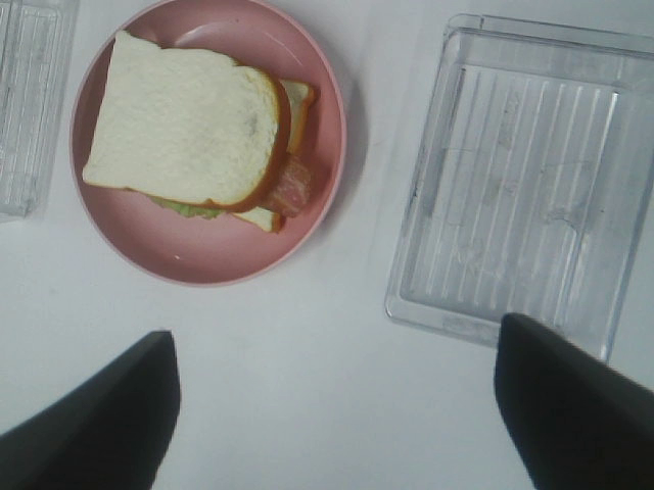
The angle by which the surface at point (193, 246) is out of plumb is 76°.
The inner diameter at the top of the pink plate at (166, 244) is 195 mm.
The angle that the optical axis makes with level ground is 79°.
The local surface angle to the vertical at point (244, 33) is 69°.
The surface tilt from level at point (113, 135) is 5°.
